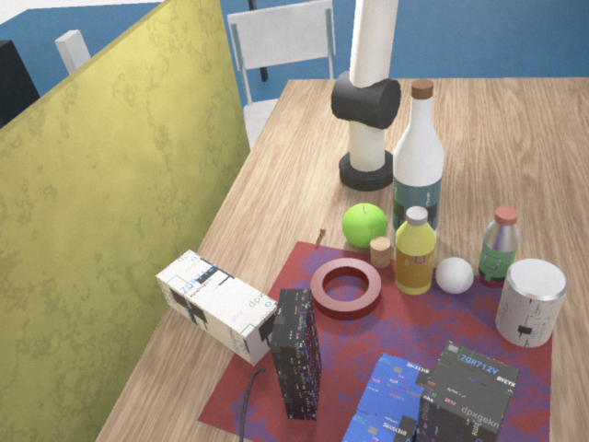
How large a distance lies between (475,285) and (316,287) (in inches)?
10.05

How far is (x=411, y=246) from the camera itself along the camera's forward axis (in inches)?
28.31

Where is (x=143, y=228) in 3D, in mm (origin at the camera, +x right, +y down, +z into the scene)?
(-327, 17, 1055)

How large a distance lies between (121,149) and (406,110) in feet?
2.260

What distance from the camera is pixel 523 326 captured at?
26.02 inches

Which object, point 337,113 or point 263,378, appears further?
point 337,113

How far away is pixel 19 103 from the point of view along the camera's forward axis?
2521 mm

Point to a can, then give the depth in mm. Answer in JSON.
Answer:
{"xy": [530, 302], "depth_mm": 628}

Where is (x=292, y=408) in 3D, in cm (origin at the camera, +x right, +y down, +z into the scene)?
(-0.3, 24.2, 63.1)

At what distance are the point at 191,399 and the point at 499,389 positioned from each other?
1.394 feet

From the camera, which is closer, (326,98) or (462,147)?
(462,147)

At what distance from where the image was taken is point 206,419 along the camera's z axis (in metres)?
0.666

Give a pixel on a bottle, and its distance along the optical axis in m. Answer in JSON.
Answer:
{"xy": [414, 252], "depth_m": 0.724}

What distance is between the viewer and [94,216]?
0.896 metres

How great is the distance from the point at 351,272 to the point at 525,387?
0.306 meters

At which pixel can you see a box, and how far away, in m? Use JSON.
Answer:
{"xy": [296, 353], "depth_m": 0.546}

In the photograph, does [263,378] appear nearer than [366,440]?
No

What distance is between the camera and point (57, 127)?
31.19 inches

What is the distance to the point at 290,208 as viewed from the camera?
0.988 m

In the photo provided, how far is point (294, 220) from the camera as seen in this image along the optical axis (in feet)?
3.143
